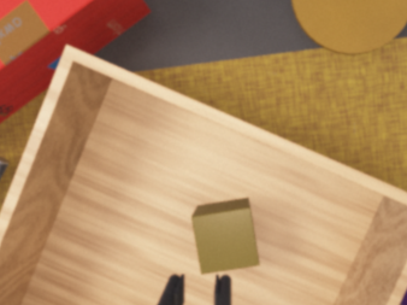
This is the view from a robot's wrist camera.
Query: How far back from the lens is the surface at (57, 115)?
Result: about 0.22 m
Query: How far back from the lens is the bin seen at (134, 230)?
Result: about 0.28 m
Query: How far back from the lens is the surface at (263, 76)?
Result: about 0.27 m
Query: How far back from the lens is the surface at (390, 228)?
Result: about 0.23 m
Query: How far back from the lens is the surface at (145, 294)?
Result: about 0.28 m
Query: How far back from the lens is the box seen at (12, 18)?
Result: about 0.22 m
